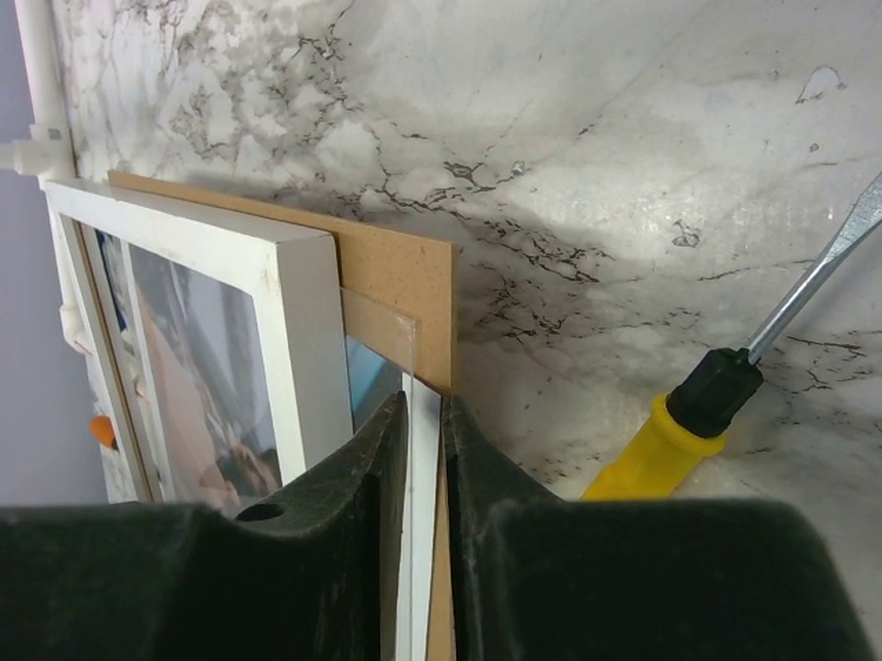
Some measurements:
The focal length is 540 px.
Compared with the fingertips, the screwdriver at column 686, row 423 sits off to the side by 6 centimeters to the right.
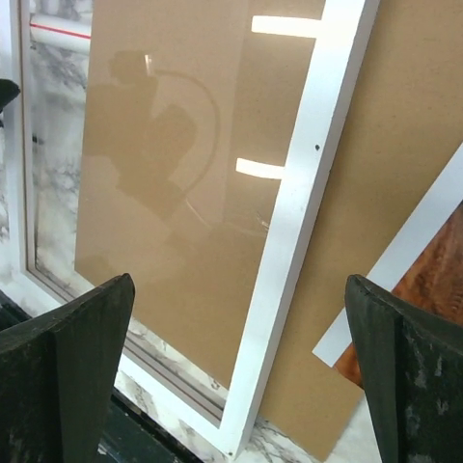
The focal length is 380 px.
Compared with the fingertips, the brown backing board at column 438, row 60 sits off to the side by 10 centimeters to the right.
